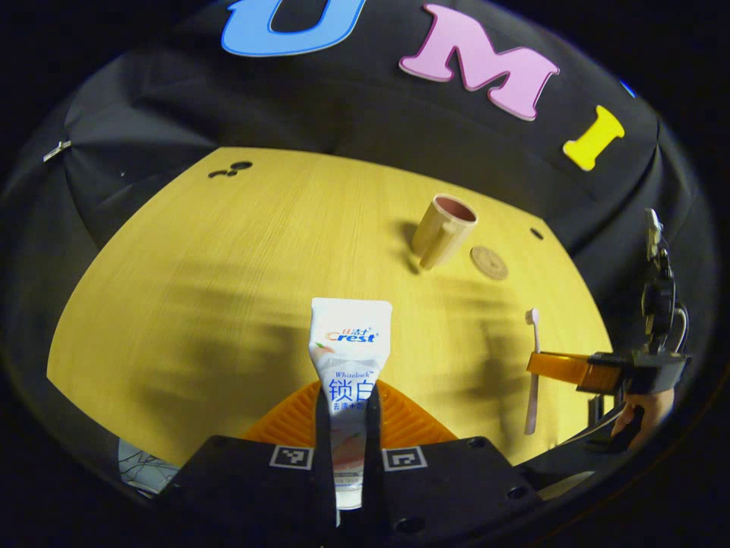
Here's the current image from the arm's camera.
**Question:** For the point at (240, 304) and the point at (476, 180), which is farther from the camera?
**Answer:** The point at (476, 180) is the farther one.

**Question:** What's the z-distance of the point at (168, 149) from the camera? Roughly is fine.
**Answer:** Depth: 417 mm.

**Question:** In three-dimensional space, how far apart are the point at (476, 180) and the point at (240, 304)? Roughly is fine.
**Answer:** 679 mm

